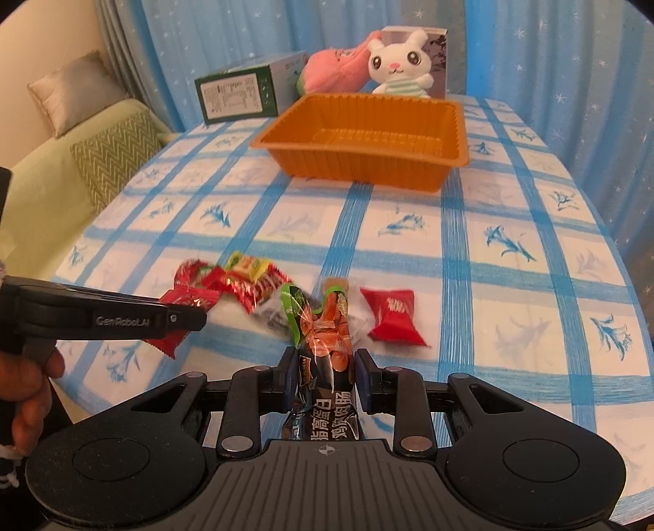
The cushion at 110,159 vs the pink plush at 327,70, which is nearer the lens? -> the pink plush
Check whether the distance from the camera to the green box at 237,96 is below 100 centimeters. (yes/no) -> yes
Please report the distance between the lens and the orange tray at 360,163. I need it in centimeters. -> roughly 35.3 centimeters
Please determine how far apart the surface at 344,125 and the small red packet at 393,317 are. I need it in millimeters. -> roughly 407 millimeters
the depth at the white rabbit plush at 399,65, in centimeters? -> roughly 44.8 centimeters
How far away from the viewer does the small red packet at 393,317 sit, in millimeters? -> roughly 217 millimeters
